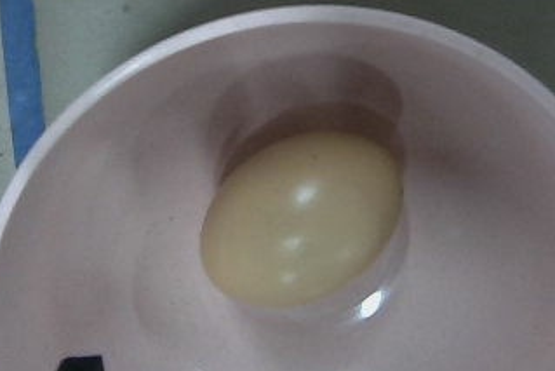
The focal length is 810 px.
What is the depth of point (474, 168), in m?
0.22
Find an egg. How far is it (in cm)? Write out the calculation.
Pixel: (303, 216)
Opposite edges: (206, 219), (397, 219)
Apparent size = 397 - 206 = 191 px
Real size ≈ 5.0 cm
Distance from the camera = focal length × real size / apparent size = 810 × 5.0 / 191 = 21.2 cm
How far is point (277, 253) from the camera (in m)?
0.20
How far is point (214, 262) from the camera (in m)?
0.21
